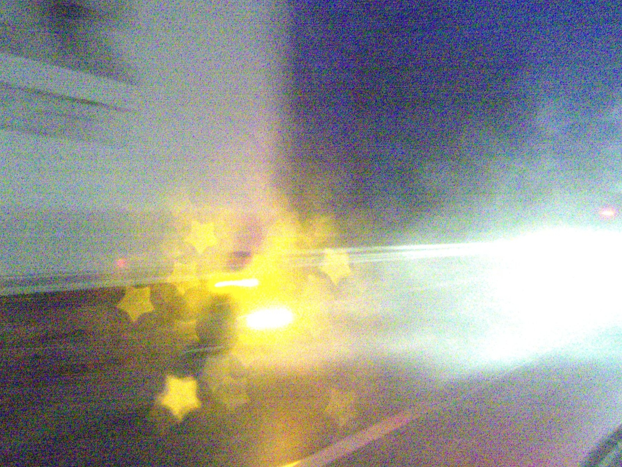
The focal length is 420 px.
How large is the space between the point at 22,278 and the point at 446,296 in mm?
8318

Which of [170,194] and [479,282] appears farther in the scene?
[479,282]

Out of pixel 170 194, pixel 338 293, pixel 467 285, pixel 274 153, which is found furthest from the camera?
pixel 274 153

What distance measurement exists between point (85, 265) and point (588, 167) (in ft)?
297

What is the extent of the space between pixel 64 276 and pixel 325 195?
2907mm

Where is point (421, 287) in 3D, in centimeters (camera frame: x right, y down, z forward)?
(273, 130, 1077)

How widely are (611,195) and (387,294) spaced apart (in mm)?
82804

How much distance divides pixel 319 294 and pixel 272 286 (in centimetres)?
183

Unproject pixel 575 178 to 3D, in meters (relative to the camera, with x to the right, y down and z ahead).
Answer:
(46.26, -9.36, 77.55)

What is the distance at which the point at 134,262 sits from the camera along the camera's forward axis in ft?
9.95

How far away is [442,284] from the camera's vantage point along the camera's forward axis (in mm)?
11579

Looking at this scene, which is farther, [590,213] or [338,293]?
[590,213]

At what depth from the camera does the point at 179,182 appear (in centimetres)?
337

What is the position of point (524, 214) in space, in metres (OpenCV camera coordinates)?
(25.02, -2.23, 51.70)

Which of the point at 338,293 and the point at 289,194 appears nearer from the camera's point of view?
the point at 338,293

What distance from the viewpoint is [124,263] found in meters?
2.99

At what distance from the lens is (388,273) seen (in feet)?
45.6

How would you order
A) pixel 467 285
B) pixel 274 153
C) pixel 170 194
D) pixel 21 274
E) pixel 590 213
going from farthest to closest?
pixel 590 213 > pixel 274 153 > pixel 467 285 > pixel 170 194 > pixel 21 274

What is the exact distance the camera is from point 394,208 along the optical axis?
38027 millimetres

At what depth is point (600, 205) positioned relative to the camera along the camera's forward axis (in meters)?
75.9

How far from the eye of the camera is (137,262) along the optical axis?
3042mm

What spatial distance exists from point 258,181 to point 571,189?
73.7 meters

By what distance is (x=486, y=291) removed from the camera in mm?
10267
